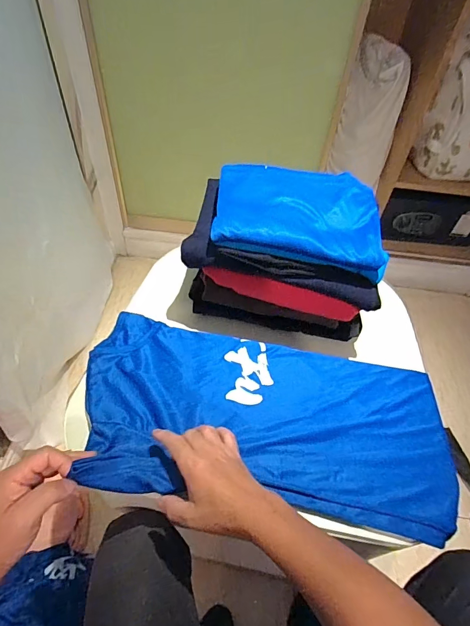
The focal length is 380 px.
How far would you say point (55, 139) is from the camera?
1.02 meters

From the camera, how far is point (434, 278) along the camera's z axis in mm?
1658

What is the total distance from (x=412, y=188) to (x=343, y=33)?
641mm

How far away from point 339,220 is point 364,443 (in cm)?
34.6

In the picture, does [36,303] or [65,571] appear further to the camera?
[36,303]

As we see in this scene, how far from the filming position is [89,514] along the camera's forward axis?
97.5 cm

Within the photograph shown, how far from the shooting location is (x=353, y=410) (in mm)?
609

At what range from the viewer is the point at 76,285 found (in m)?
1.25

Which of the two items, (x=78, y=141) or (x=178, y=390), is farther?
(x=78, y=141)

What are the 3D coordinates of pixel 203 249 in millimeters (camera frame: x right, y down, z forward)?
(-49, -100, 589)

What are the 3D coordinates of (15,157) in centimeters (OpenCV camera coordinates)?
(-50.9, -36.1, 87.1)

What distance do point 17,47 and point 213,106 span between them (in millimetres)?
638

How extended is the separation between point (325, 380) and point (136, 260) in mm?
1264

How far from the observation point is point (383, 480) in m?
0.54

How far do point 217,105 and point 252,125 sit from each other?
13.7cm

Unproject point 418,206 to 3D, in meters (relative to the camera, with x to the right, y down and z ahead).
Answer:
(0.750, -0.436, 1.534)

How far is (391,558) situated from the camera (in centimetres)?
95.3

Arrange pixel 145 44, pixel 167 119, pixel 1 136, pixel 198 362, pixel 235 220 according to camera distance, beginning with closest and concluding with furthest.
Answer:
pixel 235 220 < pixel 198 362 < pixel 1 136 < pixel 145 44 < pixel 167 119

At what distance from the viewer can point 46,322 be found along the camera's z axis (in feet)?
3.52

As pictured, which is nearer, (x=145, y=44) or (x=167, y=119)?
(x=145, y=44)

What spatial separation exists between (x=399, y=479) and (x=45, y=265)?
38.85 inches

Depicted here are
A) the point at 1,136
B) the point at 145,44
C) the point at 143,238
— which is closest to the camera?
the point at 1,136

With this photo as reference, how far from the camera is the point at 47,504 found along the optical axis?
384mm
